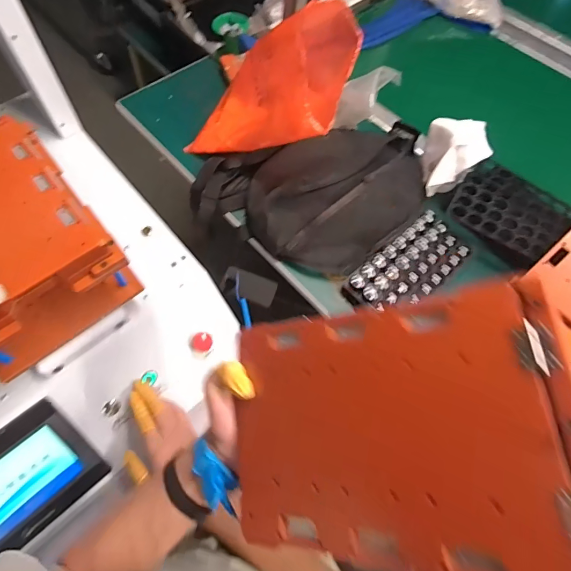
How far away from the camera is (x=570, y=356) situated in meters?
0.54

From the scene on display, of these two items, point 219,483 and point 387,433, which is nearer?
point 387,433

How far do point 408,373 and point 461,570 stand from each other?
10.7 cm

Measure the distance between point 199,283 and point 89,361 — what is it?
7.08 inches

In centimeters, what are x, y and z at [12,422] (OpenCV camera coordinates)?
(-34.2, 16.5, 50.3)

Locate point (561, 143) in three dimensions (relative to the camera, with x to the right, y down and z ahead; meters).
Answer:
(0.650, -0.344, 0.924)

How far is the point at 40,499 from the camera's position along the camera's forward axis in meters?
0.53

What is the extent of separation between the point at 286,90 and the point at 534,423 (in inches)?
18.11

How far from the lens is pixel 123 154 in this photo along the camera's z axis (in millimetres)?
1361

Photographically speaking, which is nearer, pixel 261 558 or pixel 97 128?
pixel 261 558

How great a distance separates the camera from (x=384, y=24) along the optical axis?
95.8 centimetres

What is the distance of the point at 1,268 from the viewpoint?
39.5cm

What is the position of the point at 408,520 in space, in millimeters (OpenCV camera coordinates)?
(75, 142, 272)

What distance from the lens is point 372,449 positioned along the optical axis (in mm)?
290

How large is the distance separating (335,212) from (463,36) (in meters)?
0.69

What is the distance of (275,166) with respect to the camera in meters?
0.61

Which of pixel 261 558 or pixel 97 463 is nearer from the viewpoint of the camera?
pixel 261 558

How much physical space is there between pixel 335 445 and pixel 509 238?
0.45 m

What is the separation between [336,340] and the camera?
1.059 ft

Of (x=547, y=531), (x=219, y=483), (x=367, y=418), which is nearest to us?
(x=547, y=531)

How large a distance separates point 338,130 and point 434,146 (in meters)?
0.16

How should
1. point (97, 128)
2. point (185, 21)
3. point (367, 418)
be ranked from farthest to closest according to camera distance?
point (97, 128), point (185, 21), point (367, 418)

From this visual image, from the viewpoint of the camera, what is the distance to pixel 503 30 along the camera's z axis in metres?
0.86
